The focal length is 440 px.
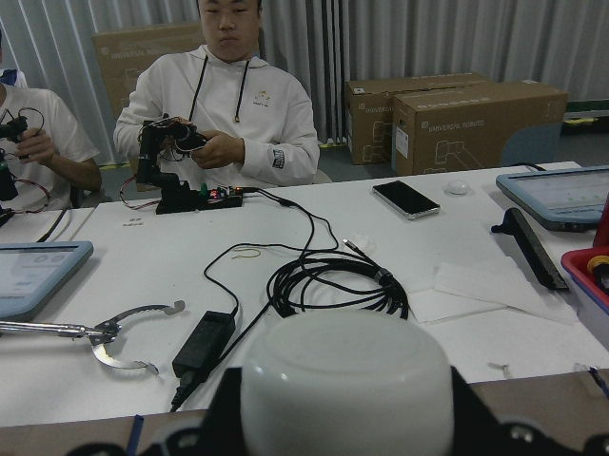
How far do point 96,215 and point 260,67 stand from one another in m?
0.67

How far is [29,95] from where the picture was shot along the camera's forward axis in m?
1.29

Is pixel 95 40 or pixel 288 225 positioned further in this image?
pixel 95 40

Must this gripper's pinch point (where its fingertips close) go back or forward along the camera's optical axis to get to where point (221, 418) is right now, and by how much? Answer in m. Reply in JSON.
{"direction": "back", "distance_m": 0.041}

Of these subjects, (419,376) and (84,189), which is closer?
(419,376)

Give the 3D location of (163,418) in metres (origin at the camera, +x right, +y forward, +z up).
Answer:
(-0.147, 0.454, -0.196)

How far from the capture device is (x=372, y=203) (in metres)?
0.99

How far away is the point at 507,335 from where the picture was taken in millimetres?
623

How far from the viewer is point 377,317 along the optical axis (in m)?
0.14

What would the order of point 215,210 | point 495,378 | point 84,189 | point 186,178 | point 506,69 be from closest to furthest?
1. point 495,378
2. point 215,210
3. point 186,178
4. point 84,189
5. point 506,69

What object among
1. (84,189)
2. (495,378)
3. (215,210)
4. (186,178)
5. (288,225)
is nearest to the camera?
(495,378)

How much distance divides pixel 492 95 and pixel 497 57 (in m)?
0.78

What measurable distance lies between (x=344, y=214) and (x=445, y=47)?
2.63m

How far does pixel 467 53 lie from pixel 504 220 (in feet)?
8.87

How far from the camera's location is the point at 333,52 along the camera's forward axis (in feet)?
9.96

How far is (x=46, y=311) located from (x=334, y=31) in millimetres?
2738

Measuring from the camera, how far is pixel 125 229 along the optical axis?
96.3 cm

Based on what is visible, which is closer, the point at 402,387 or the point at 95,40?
the point at 402,387

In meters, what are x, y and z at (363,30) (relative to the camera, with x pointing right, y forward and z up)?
(0.391, 3.013, 1.346)

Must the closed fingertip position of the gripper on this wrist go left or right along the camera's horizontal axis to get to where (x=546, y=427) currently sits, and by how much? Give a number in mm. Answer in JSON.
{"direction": "right", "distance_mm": 217}

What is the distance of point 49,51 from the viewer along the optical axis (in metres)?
2.86

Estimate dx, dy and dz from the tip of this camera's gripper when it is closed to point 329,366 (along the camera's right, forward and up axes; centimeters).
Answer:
(-0.6, -5.3, 2.4)

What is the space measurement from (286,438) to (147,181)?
98.3cm

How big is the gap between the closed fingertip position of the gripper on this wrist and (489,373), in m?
0.48

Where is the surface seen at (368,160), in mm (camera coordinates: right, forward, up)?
(425, 3023, 465)

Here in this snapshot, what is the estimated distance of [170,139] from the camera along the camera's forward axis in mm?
1093

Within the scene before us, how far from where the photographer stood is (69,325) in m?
0.66
